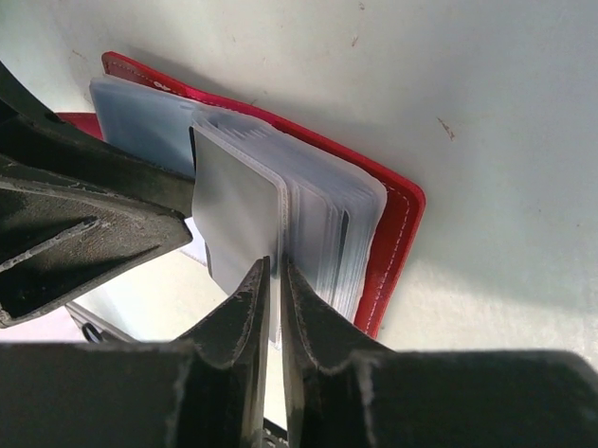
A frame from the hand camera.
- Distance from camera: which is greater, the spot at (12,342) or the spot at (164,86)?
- the spot at (164,86)
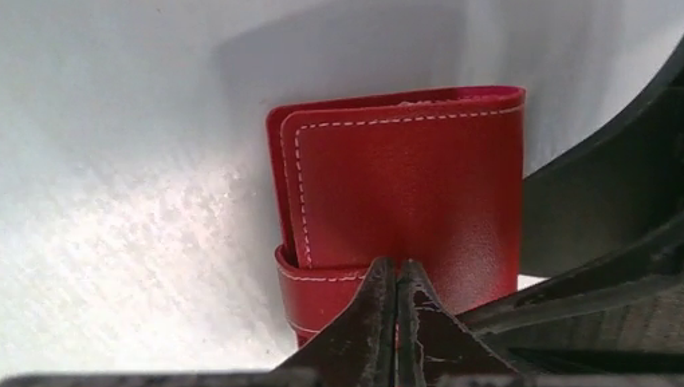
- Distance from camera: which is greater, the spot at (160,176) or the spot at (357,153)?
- the spot at (160,176)
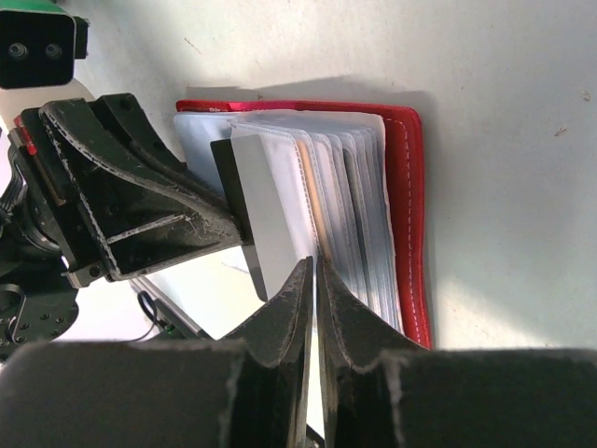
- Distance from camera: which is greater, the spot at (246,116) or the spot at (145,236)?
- the spot at (145,236)
